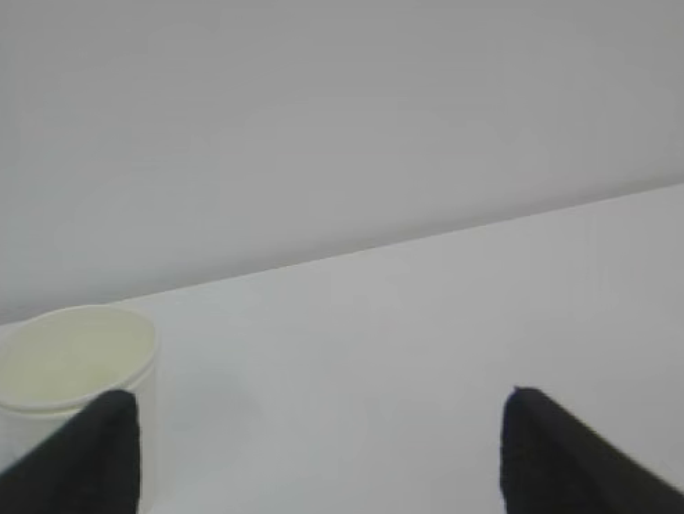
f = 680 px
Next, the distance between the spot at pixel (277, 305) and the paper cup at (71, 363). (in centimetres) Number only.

19.4

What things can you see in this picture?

A pale round container-like object, two dark gripper fingers, a white surface and a plain grey wall.

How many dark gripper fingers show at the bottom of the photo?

Two dark gripper fingers show.

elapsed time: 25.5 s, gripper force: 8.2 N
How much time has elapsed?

The elapsed time is 25.5 s.

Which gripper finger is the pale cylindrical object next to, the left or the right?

The left one

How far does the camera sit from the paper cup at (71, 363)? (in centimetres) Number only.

30.3

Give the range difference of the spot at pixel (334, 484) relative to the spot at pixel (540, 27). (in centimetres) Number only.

-20.5

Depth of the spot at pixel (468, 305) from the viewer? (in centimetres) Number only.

48.7

